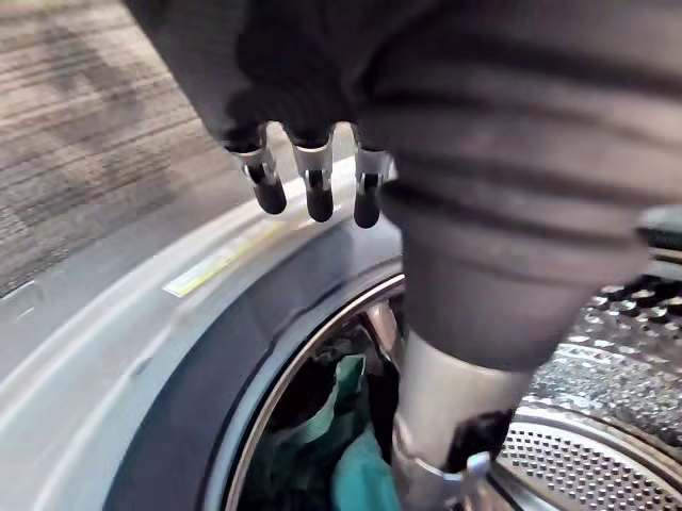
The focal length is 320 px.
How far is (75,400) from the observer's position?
0.125 meters

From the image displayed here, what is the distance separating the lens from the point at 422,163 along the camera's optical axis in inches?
1.86

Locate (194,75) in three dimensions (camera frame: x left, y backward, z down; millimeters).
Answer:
(31, -64, -38)

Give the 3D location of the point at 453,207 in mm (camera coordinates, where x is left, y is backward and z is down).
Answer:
(-15, -48, -9)

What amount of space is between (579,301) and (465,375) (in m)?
0.024

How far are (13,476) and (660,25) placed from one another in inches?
7.64

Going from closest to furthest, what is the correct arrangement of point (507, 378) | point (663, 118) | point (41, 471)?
point (663, 118) → point (507, 378) → point (41, 471)

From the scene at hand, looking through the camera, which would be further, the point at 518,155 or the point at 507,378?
the point at 507,378

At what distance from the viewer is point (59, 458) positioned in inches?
4.35

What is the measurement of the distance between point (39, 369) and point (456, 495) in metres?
0.170

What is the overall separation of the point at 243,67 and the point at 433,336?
6.2 centimetres

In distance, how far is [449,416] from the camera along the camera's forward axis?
70 mm

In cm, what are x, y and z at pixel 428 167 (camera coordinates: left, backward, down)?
(-1.2, -4.7, -1.4)

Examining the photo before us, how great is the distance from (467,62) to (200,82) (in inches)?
2.11

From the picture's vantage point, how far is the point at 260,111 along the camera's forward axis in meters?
0.070

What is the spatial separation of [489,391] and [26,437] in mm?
161

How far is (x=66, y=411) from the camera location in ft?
0.403

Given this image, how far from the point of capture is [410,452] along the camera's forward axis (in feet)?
0.268

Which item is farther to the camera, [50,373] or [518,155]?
[50,373]

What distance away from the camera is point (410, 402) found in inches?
2.99

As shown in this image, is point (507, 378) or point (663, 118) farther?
point (507, 378)

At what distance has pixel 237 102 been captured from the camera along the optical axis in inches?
2.71

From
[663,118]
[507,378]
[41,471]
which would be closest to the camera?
[663,118]
